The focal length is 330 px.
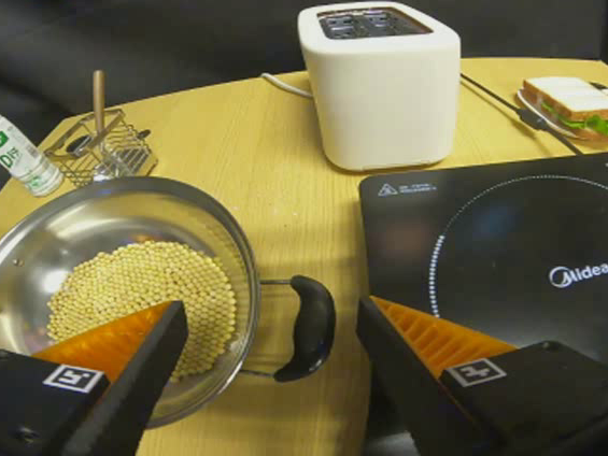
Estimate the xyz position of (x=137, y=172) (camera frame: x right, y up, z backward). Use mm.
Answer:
(-202, 74, -354)

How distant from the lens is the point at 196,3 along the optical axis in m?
0.448

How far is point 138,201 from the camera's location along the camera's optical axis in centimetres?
25.9

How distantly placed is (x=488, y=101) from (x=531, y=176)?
20.4cm

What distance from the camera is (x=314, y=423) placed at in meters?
0.175

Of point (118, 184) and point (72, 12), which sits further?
point (72, 12)

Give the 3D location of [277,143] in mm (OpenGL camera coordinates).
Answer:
(-31, 113, -376)

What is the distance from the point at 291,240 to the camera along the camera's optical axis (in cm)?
28.6

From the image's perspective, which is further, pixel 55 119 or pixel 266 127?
pixel 55 119

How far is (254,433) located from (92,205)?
263mm

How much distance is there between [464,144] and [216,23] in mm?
521

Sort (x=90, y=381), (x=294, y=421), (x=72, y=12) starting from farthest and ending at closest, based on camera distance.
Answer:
1. (x=72, y=12)
2. (x=294, y=421)
3. (x=90, y=381)

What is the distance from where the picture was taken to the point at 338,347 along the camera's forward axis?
0.698ft

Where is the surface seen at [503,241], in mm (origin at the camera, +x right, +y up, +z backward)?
(137, -14, -189)

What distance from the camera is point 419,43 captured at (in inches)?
7.47

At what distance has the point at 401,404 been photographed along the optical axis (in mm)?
92

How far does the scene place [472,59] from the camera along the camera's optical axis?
0.431 meters

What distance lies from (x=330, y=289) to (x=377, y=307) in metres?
0.107

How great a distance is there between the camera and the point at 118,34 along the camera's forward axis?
1.577 feet

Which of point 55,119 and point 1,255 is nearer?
point 1,255

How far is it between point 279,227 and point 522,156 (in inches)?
10.85

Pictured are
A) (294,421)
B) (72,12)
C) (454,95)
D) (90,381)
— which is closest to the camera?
(90,381)

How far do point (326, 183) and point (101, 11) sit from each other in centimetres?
63.8
